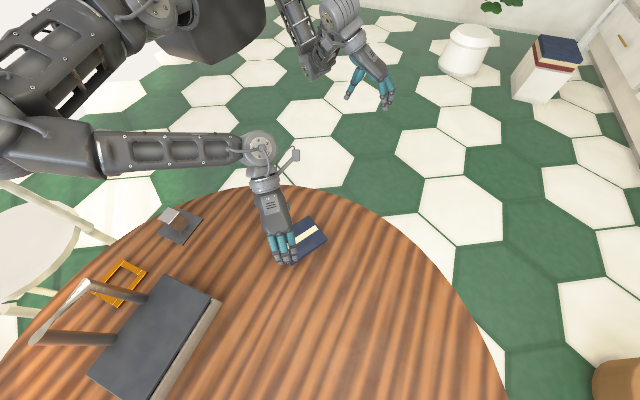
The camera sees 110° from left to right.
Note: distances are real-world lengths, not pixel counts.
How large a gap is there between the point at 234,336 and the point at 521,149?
238.6 cm

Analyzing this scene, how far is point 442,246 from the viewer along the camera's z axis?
4.589ft

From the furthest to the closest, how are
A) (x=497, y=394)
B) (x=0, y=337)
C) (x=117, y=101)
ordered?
(x=117, y=101) > (x=0, y=337) > (x=497, y=394)

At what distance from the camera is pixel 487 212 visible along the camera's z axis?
5.024 feet

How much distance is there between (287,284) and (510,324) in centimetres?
129.8

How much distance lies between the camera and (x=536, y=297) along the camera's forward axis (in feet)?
4.077

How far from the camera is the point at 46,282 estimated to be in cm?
127.1

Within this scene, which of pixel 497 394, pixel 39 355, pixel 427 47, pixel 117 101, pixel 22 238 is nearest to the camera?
pixel 497 394

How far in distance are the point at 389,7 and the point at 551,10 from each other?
198.0 centimetres

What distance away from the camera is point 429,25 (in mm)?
3139

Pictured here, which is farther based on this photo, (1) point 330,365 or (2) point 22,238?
(2) point 22,238

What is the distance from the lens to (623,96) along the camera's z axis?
6.628ft

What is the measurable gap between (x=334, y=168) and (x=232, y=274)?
50.29 inches

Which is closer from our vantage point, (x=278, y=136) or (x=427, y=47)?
(x=278, y=136)

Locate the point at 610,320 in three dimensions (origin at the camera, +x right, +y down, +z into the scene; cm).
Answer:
(151.3, 62.8, 118.4)

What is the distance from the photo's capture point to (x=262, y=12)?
2.295ft

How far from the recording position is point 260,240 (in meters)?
0.627

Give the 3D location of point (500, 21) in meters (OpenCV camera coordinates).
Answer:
(2.417, -2.391, 3.044)

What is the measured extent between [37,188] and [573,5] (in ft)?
18.381

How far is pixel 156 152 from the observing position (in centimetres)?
36.5

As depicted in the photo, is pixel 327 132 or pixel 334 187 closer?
pixel 334 187

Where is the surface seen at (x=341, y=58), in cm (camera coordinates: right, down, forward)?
(24.9, -164.1, 263.6)

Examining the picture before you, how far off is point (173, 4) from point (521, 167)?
2257mm
